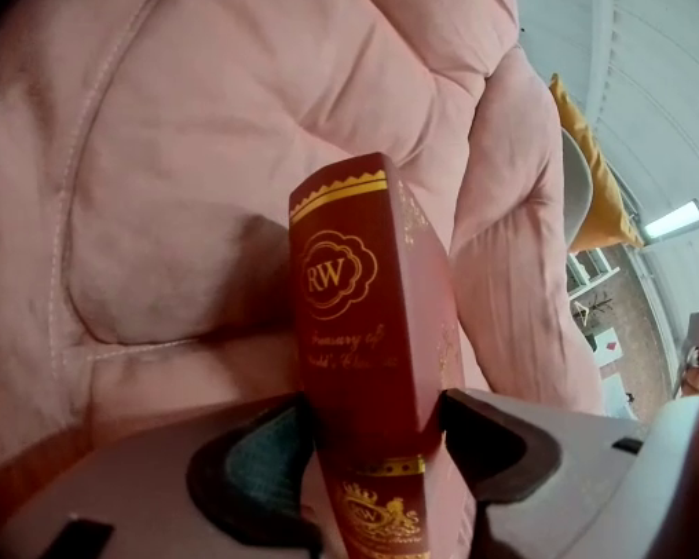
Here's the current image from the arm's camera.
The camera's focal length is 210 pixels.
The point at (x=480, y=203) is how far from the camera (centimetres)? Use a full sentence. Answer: The z-distance from the camera to the point at (x=480, y=203) is 24.7 centimetres.
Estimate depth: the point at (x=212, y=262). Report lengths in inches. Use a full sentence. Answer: From where the picture was taken, the point at (x=212, y=262) is about 3.6 inches away.
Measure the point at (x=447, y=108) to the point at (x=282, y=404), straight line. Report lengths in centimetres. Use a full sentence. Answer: In the real scene, the point at (x=447, y=108) and the point at (x=282, y=404) are separated by 29.4 centimetres, point to point.
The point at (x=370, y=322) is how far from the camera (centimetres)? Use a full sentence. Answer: The camera is separated from the point at (x=370, y=322) by 5.9 centimetres.
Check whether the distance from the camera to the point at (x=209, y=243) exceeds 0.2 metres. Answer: No.
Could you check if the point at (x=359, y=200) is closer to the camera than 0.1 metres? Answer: Yes.
